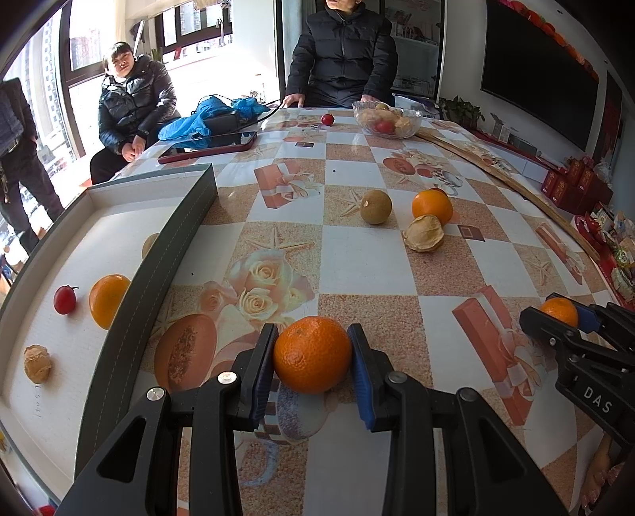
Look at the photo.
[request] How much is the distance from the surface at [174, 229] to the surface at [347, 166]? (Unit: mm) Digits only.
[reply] 203
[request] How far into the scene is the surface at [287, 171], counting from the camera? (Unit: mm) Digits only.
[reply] 254
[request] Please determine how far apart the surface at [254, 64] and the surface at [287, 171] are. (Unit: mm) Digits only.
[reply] 1370
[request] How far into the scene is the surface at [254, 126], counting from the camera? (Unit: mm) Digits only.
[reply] 398
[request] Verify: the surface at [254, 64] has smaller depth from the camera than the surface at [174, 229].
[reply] No
